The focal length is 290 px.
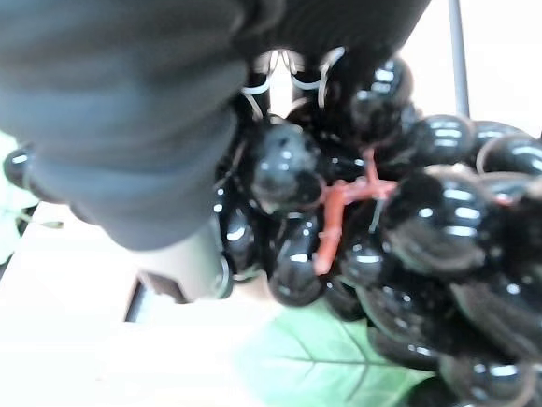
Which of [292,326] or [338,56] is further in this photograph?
[292,326]

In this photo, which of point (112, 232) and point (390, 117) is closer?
point (112, 232)

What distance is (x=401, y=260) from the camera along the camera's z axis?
0.258 feet

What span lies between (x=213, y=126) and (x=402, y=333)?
77mm

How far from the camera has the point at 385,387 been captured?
0.402 feet

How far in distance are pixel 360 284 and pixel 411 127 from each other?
0.053 meters

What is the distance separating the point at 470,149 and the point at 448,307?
2.11 inches

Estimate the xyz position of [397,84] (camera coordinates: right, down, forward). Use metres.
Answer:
(0.036, -0.034, 0.087)

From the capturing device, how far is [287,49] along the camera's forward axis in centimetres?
6.9

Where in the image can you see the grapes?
[415, 230]

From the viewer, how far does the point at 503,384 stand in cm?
7.2

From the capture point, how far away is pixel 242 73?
0.062 metres

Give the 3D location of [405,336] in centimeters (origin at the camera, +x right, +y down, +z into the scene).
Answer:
(3.8, 3.8, 8.5)

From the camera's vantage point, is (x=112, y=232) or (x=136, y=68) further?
(x=112, y=232)

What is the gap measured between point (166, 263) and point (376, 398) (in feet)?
0.351

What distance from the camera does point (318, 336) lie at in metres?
0.134

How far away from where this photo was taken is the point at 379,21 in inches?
2.62

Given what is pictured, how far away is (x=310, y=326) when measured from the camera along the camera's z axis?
0.445 ft
